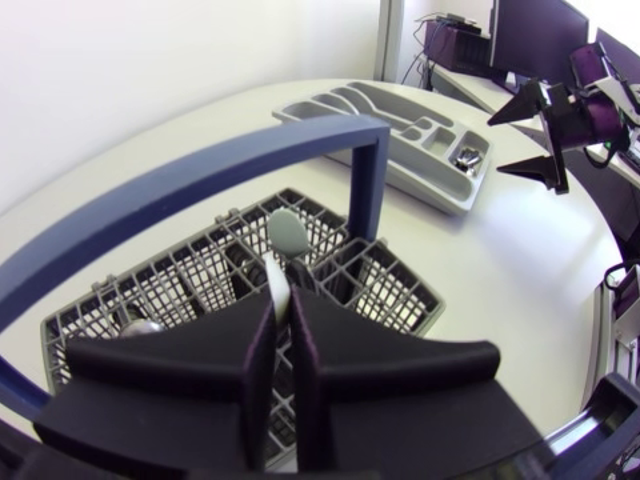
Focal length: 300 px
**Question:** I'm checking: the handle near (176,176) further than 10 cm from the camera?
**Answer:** no

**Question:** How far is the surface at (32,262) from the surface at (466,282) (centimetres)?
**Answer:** 37.6

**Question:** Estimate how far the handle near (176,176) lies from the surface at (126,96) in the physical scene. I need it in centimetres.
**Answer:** 60.2

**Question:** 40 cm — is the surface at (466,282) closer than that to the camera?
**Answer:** yes

